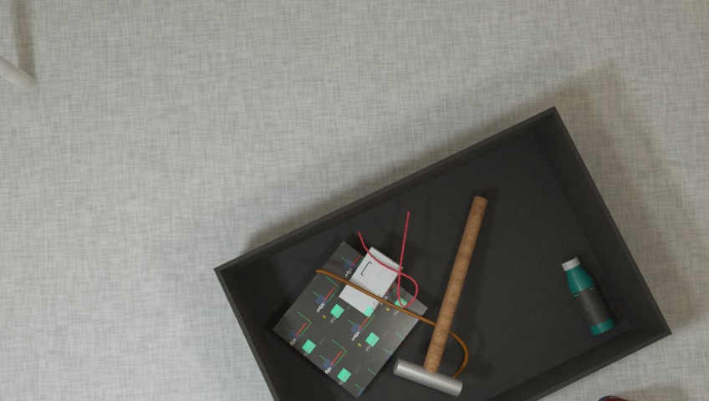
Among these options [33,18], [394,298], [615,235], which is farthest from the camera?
[33,18]

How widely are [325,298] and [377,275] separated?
102 mm

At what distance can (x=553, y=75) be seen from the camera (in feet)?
5.246

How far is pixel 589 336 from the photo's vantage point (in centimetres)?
154.3

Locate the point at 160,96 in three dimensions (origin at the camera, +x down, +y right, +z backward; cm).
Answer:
(-18.7, -34.7, -159.4)

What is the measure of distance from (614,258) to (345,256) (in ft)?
1.462

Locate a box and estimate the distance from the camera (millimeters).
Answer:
(370, 281), 1481 millimeters

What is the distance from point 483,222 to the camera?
1565mm

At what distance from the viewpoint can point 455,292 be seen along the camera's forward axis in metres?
1.470

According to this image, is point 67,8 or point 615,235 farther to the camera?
point 67,8

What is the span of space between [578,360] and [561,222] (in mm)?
242

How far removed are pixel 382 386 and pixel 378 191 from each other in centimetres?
35.9

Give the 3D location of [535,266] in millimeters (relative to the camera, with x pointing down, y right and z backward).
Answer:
(115, 317, -1557)

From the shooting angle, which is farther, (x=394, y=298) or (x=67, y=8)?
(x=67, y=8)

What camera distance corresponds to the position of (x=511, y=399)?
1428mm

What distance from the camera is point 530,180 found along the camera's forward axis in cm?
157.4

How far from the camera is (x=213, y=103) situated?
1.593 metres

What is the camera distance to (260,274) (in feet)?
5.101
